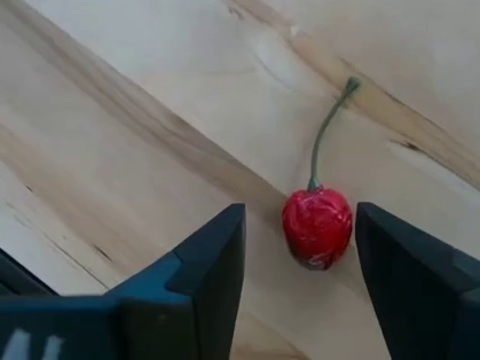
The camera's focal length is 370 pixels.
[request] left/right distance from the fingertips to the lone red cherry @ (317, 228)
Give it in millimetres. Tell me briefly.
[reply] 4 millimetres right, approximately.
